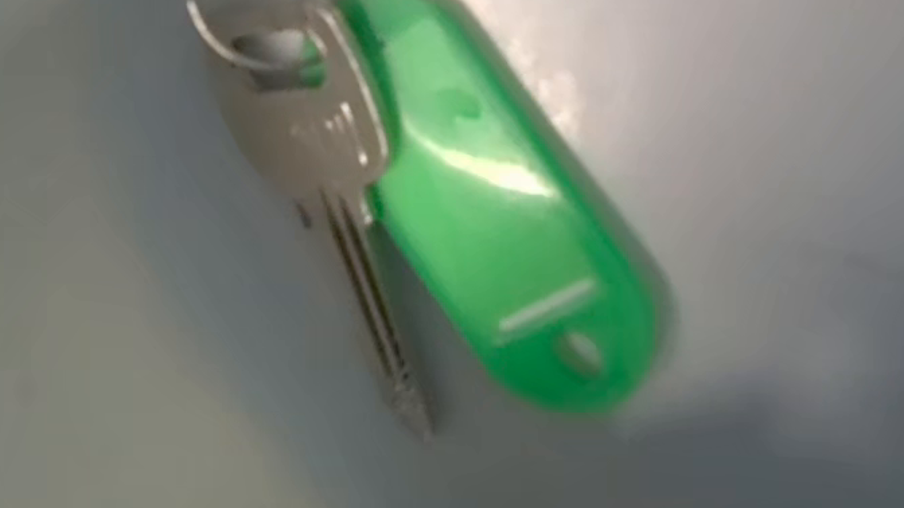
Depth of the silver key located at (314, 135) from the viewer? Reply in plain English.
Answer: 0.100 m.
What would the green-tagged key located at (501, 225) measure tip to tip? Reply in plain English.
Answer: Maybe 0.050 m.
